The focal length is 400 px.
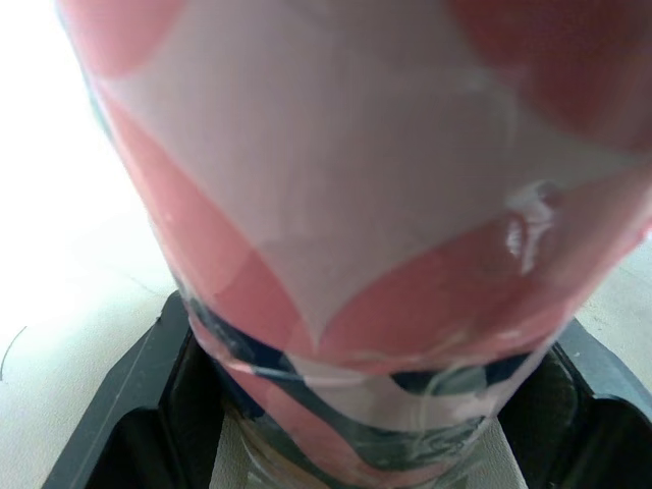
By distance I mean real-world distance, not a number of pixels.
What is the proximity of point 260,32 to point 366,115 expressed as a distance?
0.014 m

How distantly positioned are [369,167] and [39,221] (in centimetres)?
11.9

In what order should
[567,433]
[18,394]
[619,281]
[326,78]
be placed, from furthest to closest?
[619,281] → [18,394] → [567,433] → [326,78]

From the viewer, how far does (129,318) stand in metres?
0.099

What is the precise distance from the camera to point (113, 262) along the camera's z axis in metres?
0.111

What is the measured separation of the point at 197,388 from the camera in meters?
0.067

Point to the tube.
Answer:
(356, 204)

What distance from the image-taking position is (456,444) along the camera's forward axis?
0.221ft

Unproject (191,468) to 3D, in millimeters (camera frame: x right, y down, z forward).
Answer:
(-22, 37, 65)

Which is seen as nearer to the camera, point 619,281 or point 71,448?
point 71,448

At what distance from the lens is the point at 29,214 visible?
0.401 feet

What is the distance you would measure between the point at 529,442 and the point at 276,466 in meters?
0.045

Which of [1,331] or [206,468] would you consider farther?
[1,331]

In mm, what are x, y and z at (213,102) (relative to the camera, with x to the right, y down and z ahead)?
(-13, -16, 46)

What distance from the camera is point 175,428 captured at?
6.1cm

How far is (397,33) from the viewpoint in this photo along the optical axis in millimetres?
40

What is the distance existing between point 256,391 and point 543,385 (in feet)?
0.155

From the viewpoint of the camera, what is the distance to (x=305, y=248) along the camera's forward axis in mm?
52
